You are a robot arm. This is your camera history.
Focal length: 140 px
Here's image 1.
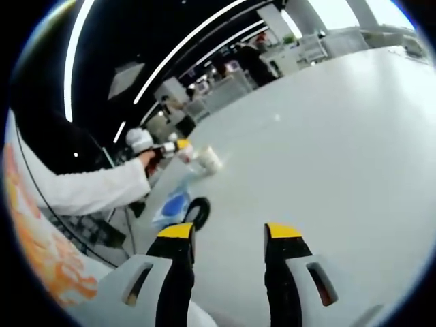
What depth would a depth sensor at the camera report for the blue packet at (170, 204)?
Looking through the camera, the blue packet at (170, 204) is about 432 mm away.
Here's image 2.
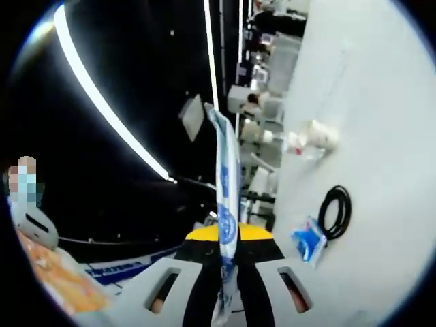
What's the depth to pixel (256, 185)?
In camera coordinates, pixel (256, 185) has a depth of 2222 mm.
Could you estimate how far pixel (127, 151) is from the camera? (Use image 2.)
Relative to the camera, pixel (127, 151) sits at a depth of 2055 mm.
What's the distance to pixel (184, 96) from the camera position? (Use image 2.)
The depth of pixel (184, 96) is 3065 mm.
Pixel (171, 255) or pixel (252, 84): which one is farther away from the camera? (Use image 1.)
Of pixel (171, 255) and pixel (252, 84), the camera is farther from pixel (252, 84).
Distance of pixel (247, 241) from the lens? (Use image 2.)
Relative to the camera, pixel (247, 241) sits at a depth of 79 mm.
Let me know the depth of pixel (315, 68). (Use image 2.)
Pixel (315, 68) lies at roughly 419 mm from the camera.
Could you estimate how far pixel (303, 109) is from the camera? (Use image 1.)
The distance between the camera and pixel (303, 109) comes out to 418 mm.
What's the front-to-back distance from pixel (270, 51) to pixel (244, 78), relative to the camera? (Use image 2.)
How much farther pixel (244, 78) is than pixel (270, 51) from the camera: 1116 mm.
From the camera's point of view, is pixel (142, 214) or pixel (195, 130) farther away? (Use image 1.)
Ranking pixel (195, 130) and pixel (142, 214) by depth, the farther comes out as pixel (195, 130).
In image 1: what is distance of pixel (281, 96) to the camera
The depth of pixel (281, 96) is 609 mm.
